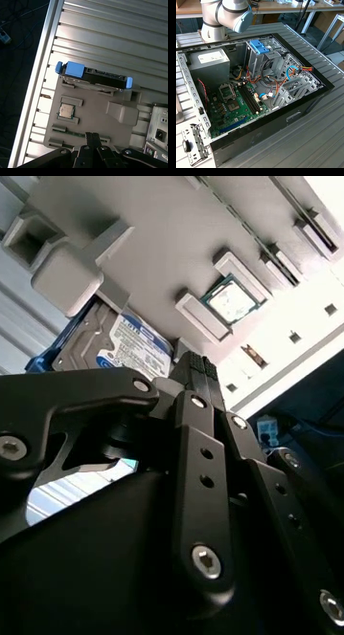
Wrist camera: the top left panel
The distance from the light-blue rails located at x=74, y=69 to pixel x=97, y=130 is 21.0 cm.
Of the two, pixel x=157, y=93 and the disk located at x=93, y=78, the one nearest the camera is the disk located at x=93, y=78.
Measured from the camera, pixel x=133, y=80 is 37.3 cm away.
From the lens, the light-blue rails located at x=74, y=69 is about 20.8 cm away.
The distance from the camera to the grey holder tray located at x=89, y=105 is 35.7 cm.
